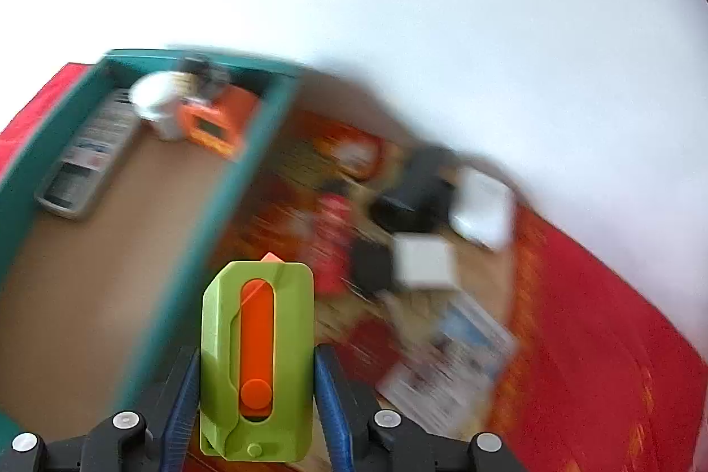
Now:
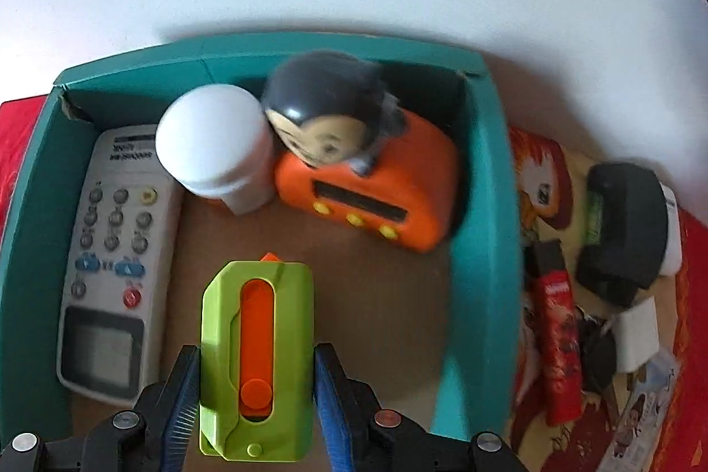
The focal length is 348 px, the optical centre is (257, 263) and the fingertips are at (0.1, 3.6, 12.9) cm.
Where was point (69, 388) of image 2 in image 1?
[40, 203]
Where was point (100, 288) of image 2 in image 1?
[82, 155]
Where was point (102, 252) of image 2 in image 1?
[90, 139]
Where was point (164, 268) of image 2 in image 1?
[121, 154]
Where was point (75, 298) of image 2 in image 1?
[66, 158]
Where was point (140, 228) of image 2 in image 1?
[115, 132]
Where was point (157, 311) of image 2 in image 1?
[108, 172]
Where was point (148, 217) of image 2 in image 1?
[122, 128]
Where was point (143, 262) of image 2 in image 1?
[110, 147]
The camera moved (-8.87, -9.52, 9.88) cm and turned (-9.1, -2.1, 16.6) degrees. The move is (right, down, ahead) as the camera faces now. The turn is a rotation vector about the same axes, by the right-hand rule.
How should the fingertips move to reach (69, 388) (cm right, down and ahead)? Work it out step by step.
In image 1: (40, 203)
Lens distortion: too large to triangulate
Estimated depth ≈ 14.2 cm
Right of the camera ≈ -9.1 cm
Down from the camera ≈ 6.0 cm
From the fingertips = (right, down, depth) - fingertips = (-9.1, 6.0, 14.2) - (0.1, 3.6, 12.9) = (-9.2, 2.4, 1.3) cm
Between the fingers? no
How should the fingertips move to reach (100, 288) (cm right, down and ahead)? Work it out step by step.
In image 1: (82, 155)
Lens distortion: too large to triangulate
Estimated depth ≈ 14.3 cm
Right of the camera ≈ -7.0 cm
Down from the camera ≈ 1.1 cm
From the fingertips = (right, down, depth) - fingertips = (-7.0, 1.1, 14.3) - (0.1, 3.6, 12.9) = (-7.1, -2.5, 1.4) cm
Between the fingers? no
